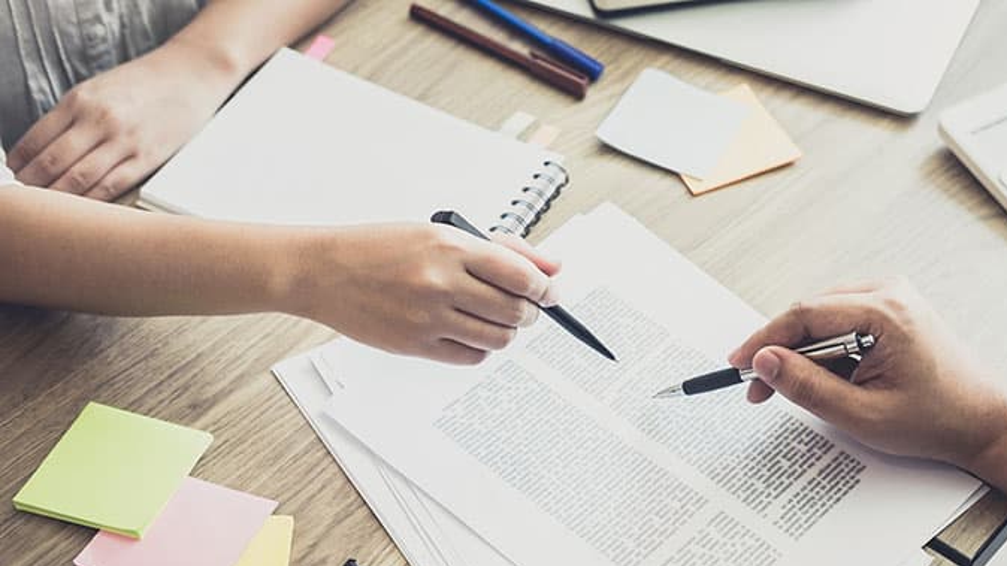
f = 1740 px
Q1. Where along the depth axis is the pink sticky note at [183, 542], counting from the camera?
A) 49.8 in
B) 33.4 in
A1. B

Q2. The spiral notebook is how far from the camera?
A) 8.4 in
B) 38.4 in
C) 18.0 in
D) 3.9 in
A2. B

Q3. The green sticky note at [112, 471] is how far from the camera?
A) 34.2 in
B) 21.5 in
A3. A

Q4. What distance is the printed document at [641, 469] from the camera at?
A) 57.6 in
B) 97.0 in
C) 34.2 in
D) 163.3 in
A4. C

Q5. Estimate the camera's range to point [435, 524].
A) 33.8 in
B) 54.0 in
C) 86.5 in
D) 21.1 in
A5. A

